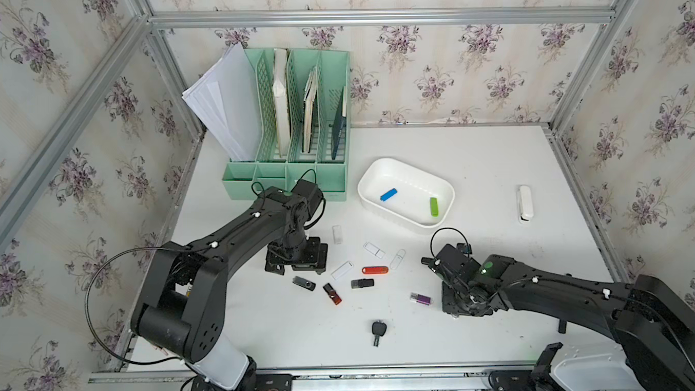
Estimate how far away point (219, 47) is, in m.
1.03
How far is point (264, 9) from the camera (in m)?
0.97
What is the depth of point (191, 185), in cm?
108.4
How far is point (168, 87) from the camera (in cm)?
109.3
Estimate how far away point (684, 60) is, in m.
0.80
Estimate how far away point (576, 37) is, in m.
1.04
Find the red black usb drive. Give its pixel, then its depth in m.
(330, 291), 0.877 m
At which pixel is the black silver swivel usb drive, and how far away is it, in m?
(309, 285), 0.887 m
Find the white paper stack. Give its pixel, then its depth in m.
(228, 97), 0.977 m
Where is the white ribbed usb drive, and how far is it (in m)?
(374, 250), 0.947 m
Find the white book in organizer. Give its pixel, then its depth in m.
(280, 87), 0.947 m
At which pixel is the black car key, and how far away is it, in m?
(378, 327), 0.801 m
